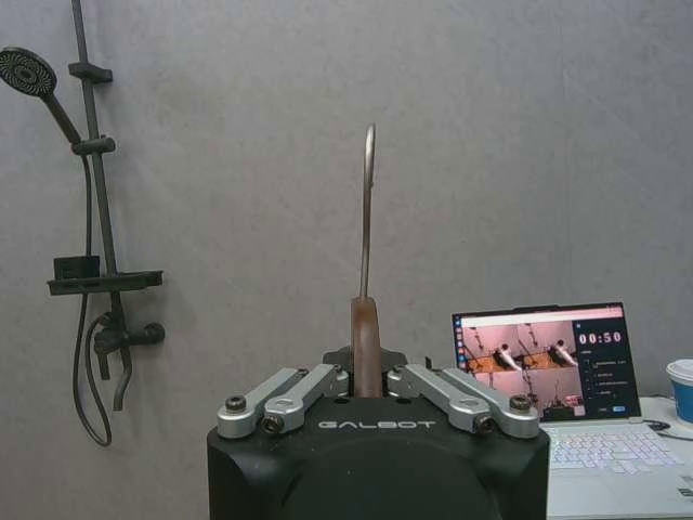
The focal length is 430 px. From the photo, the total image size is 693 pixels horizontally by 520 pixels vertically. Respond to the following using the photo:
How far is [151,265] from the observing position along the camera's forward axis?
1208 millimetres

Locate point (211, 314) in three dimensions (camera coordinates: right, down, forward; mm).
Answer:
(-367, 145, 1193)

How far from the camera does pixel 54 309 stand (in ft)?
4.19

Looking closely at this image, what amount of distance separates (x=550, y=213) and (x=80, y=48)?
1.27 metres

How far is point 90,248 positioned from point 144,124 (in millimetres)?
391

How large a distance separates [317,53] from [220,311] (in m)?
0.73

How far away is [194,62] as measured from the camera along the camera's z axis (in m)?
1.12

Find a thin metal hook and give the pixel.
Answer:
(366, 233)

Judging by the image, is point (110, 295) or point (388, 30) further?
point (110, 295)

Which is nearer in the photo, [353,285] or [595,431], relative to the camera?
[595,431]

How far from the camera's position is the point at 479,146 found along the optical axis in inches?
40.61

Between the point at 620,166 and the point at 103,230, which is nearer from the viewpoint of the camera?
the point at 620,166

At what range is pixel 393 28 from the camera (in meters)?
1.03

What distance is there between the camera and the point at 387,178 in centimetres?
107.5

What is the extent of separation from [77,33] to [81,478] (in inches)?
51.55

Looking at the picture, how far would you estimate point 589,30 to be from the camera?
0.96 m

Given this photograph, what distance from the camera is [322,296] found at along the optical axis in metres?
1.14

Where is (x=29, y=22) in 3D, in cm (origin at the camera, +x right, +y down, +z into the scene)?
(-88.0, -67.9, 118.7)
